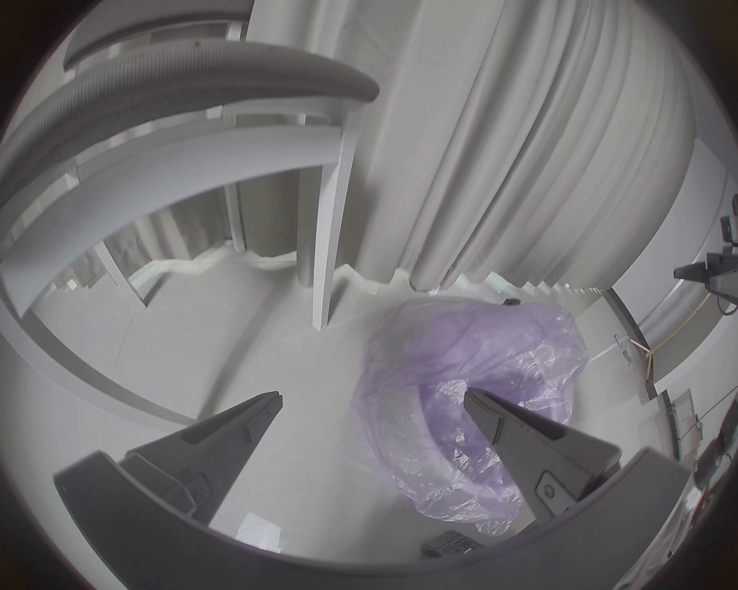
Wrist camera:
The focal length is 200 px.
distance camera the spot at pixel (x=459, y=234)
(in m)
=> About 0.453 m.
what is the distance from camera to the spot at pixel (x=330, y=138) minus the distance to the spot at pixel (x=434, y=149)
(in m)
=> About -0.154 m.
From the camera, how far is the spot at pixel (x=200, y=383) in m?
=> About 0.303 m.
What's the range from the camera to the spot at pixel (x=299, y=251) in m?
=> About 0.445 m.
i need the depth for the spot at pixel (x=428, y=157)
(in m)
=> About 0.327 m.
